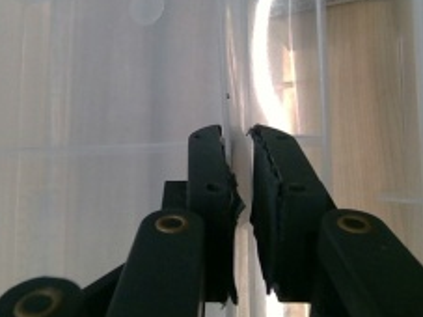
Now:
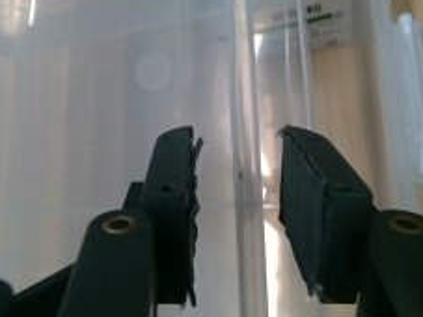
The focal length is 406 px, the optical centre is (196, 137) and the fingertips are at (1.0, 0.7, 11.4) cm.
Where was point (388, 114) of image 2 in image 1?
[421, 63]
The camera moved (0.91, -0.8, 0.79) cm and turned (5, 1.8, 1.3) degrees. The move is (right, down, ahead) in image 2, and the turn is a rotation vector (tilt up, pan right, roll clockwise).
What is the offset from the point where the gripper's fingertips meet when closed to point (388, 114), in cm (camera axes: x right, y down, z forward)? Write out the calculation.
Match in image 1: (421, 63)
Lens distortion: small
Without the rotation = (421, 63) rotated by (-5, -1.8, -1.3) degrees = (401, 95)
Shift in y = 95 - 114 = -19 px
Pixels from centre = 95 - 137 = -42 px
Depth = (focal length · move down - pixels from centre · move ahead) / shift = (406 · (-0.8) - (-42) · 0.79) / (-19) = (-324.8 - (-33.18)) / (-19) = -291.62 / (-19) = 15.3 cm
Right of the camera = (x - centre x) · depth / focal length = (388 - 196) · 15.3 / 406 = 7.2 cm
Down from the camera = (y - centre y) · depth / focal length = (114 - 137) · 15.3 / 406 = -0.9 cm
Offset = (right, down, depth) - fingertips = (7.2, -0.9, 15.3) - (1.0, 0.7, 11.4) = (6.2, -1.6, 3.9) cm
If I closed now, would that point be between the fingertips? no
